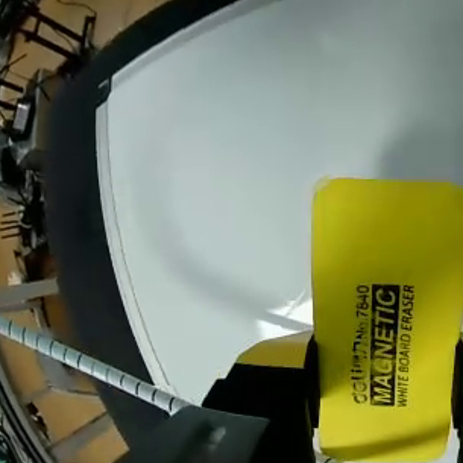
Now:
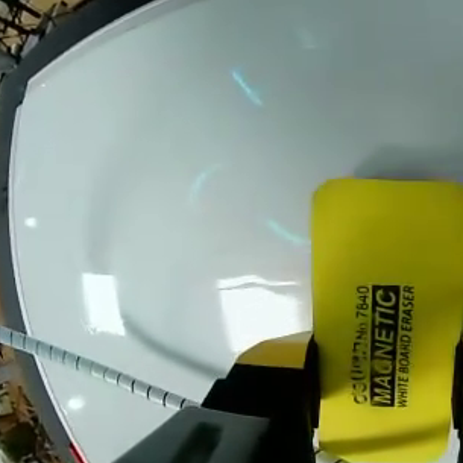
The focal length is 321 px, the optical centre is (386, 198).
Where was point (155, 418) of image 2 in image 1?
hidden
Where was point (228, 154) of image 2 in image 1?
[459, 70]
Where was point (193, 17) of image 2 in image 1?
out of view
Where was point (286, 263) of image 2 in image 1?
out of view
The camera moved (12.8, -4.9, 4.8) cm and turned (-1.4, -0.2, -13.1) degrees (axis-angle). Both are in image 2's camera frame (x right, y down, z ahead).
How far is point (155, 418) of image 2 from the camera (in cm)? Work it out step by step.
In image 1: hidden, so can't triangulate
Estimated depth ≈ 12.2 cm
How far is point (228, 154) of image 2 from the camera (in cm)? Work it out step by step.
In image 1: (459, 70)
Lens distortion: too large to triangulate
Estimated depth ≈ 12.5 cm
